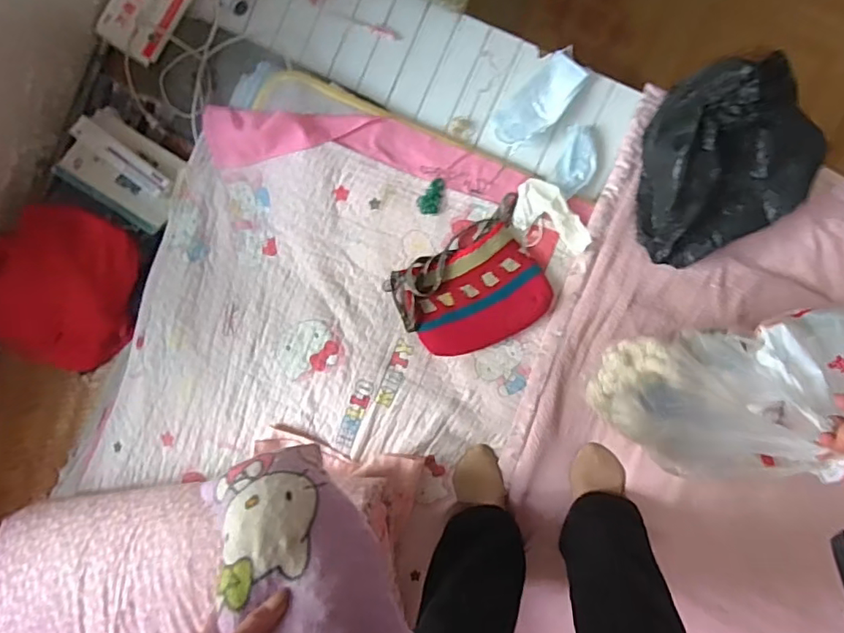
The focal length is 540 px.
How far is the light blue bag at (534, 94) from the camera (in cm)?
90.7
